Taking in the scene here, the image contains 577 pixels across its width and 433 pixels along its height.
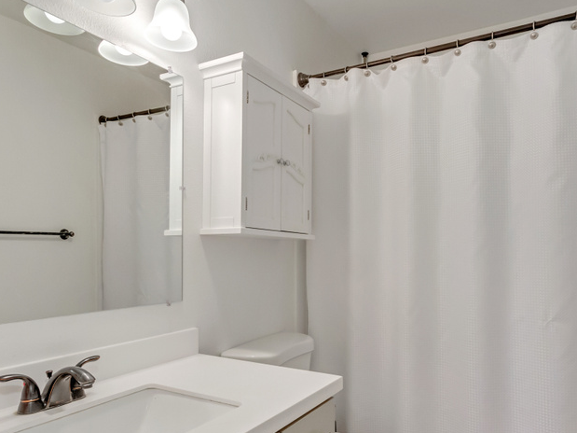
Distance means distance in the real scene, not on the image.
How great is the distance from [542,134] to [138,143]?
141 cm

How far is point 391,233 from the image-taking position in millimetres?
1829

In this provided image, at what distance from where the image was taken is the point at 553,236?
1511mm

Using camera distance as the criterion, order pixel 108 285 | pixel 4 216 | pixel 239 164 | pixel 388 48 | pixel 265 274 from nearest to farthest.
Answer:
pixel 4 216 < pixel 108 285 < pixel 239 164 < pixel 265 274 < pixel 388 48

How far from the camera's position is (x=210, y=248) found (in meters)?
1.55

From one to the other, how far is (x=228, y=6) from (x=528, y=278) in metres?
1.53

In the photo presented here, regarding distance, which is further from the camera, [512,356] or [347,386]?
[347,386]

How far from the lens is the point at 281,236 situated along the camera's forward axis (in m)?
1.64

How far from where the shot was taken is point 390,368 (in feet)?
5.81

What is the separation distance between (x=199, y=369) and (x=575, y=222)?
1.39m

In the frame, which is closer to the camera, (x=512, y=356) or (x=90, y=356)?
(x=90, y=356)

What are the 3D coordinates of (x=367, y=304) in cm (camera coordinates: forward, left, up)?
(186, -36, -40)

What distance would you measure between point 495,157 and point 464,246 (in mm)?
367

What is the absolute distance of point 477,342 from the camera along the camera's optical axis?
5.22 feet

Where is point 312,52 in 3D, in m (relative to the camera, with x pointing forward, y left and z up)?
(2.26, -0.13, 0.82)

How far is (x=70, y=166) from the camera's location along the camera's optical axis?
1123mm

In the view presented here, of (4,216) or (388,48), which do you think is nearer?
(4,216)

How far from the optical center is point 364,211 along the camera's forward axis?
1.90 m

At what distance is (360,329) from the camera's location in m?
1.85

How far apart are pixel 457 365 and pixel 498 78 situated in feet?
3.73

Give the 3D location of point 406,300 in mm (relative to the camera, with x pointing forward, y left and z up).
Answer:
(1752, -503, -356)

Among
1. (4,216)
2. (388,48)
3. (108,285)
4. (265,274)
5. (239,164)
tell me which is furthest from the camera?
(388,48)

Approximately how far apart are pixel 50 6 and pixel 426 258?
1.49m
